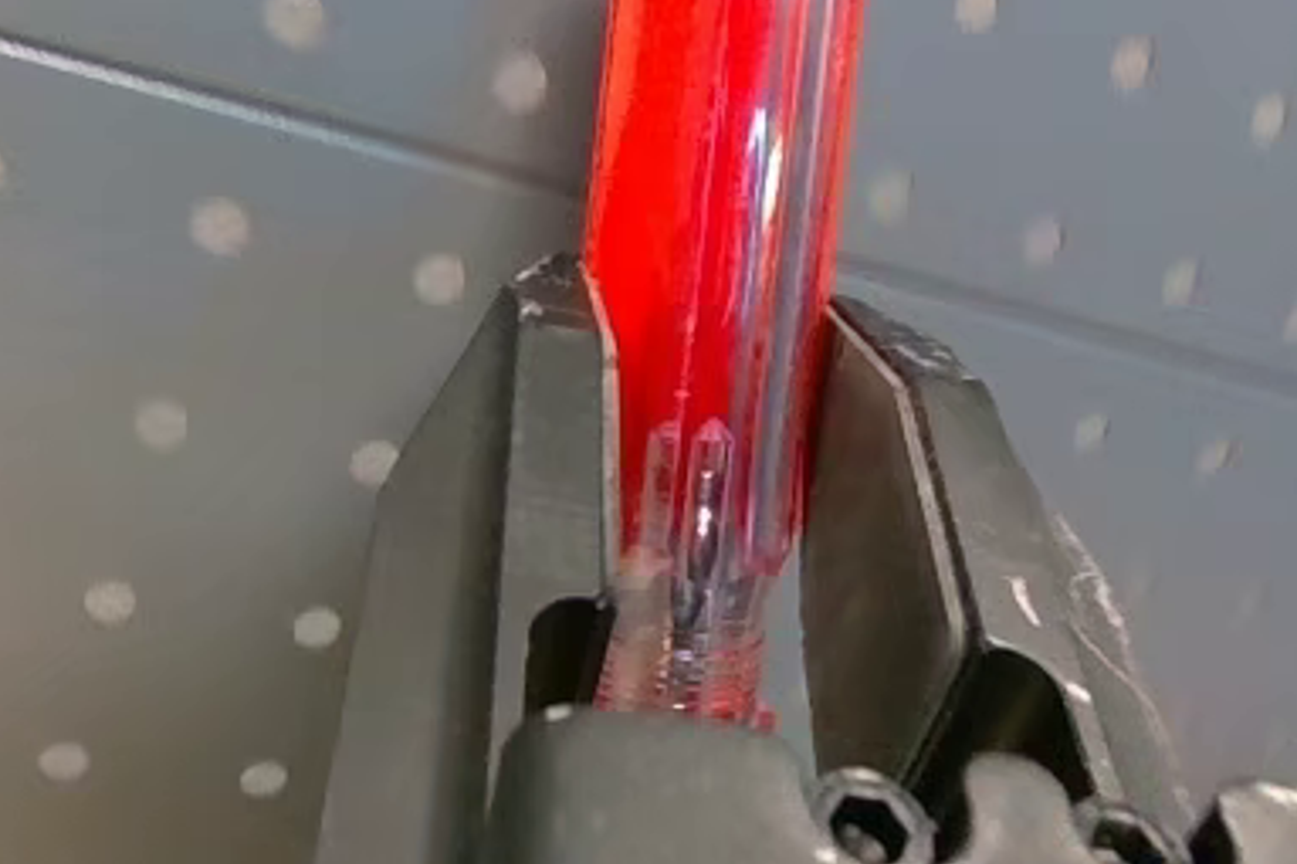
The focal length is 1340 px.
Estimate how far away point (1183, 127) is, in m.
0.163
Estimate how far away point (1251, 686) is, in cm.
20.6
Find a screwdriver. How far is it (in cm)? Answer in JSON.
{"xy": [719, 184], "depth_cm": 11.2}
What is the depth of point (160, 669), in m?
0.152
